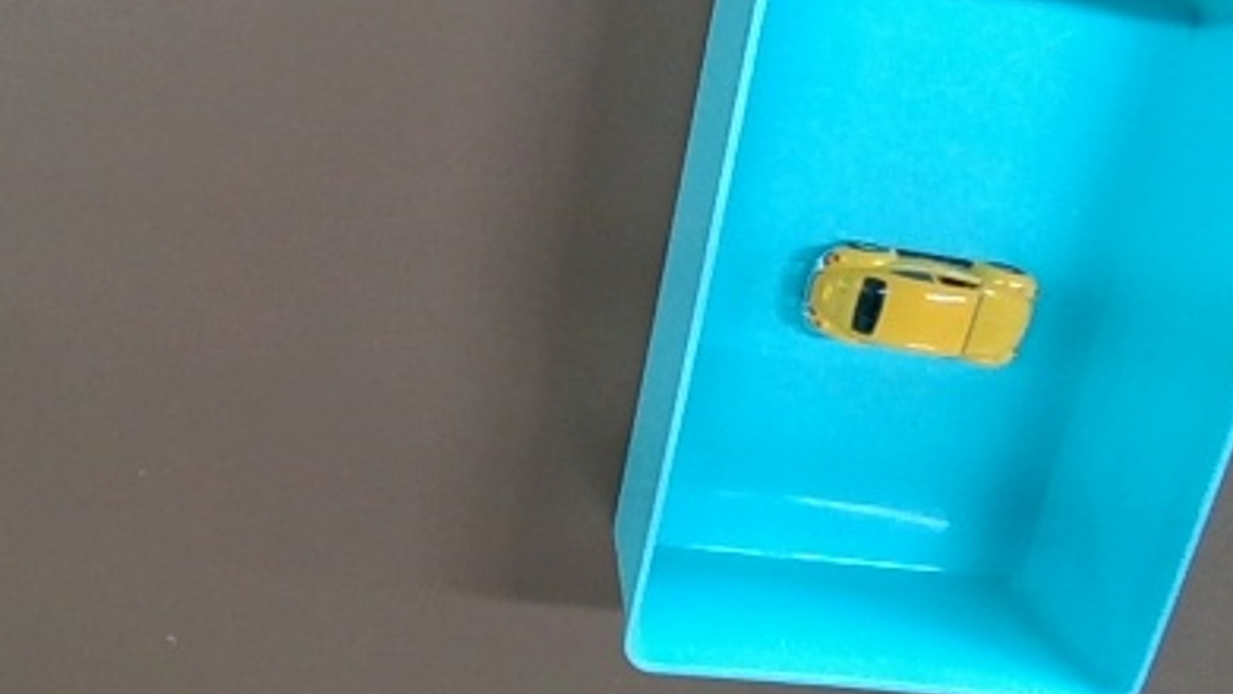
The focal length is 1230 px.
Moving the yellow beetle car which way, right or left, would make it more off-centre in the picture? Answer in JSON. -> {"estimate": "right"}
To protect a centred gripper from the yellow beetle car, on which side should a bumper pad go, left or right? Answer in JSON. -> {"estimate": "right"}
